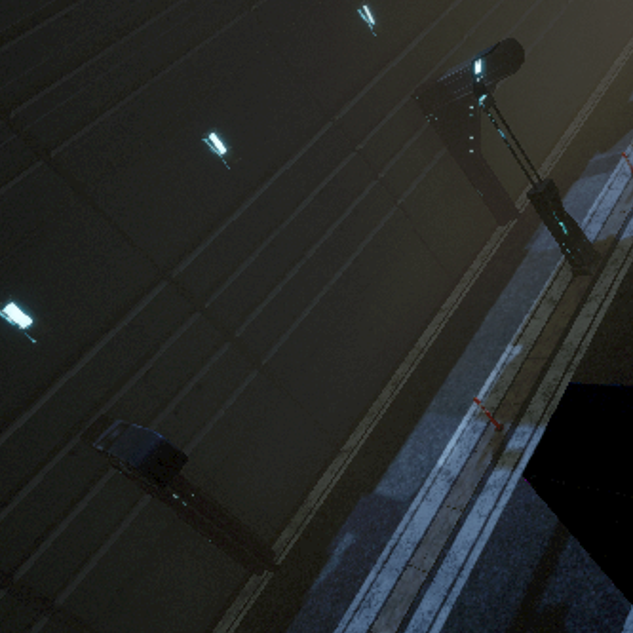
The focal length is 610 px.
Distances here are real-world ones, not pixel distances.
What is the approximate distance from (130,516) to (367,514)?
4763 millimetres

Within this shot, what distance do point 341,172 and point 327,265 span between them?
2500mm

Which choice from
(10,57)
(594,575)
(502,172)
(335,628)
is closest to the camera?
(594,575)

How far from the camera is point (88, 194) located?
514 inches

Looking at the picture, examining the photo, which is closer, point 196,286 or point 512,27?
point 196,286

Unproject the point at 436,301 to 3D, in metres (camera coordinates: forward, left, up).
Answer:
(17.50, -3.58, 0.46)

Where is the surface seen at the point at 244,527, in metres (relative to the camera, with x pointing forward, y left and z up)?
(13.83, 1.47, -4.59)

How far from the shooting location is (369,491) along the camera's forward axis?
13.4m

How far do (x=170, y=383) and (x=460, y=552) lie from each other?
270 inches

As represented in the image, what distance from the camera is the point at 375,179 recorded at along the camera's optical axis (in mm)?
16726

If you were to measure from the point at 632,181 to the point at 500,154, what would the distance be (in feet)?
16.3

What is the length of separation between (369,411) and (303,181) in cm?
610

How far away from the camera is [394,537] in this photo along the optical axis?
11823mm

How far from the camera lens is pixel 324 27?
52.5 ft

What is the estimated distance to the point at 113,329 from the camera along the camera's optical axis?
13.0 meters

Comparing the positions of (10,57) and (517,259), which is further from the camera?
(517,259)

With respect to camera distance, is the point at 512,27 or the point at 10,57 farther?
the point at 512,27

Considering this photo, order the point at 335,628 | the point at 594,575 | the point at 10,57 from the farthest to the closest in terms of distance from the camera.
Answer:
1. the point at 10,57
2. the point at 335,628
3. the point at 594,575

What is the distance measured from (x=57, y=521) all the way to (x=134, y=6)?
34.4 feet

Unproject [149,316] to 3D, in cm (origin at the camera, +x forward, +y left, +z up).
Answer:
(1331, 334, 2)

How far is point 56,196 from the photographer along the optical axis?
12.6m

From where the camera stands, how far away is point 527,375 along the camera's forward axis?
1245 centimetres

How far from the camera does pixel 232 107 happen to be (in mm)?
14650
